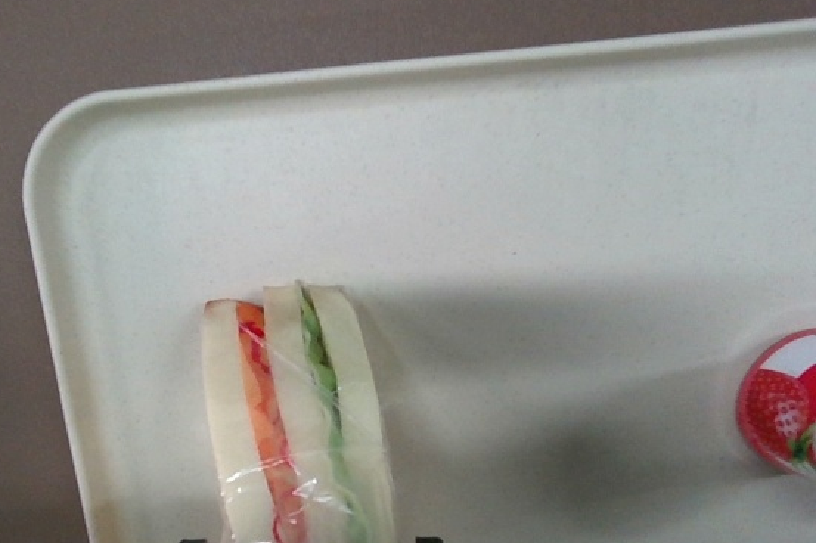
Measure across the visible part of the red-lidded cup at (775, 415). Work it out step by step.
True size ≈ 4.0 cm
Endpoints: (775, 343), (775, 467)
Size in pixels = 467 − 343 = 124 px
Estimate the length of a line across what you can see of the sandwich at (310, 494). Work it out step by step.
True size ≈ 4.2 cm
Endpoints: (223, 505), (391, 484)
Size in pixels = √((391 − 223)² + (505 − 484)²) = 169 px
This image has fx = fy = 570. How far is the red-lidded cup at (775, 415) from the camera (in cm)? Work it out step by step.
Distance = focal length × true size / size in pixels = 570 × 4.0 / 124 = 18.4 cm
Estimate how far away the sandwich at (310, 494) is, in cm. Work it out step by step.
Distance = focal length × true size / size in pixels = 570 × 4.2 / 169 = 14.2 cm
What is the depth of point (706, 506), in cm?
19.8
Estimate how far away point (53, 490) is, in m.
0.214
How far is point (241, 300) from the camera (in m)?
0.190
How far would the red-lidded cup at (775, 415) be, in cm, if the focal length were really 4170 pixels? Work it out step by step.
Distance = focal length × true size / size in pixels = 4170 × 4.0 / 124 = 134.5 cm
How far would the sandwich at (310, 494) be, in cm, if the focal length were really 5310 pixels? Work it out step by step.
Distance = focal length × true size / size in pixels = 5310 × 4.2 / 169 = 132.0 cm
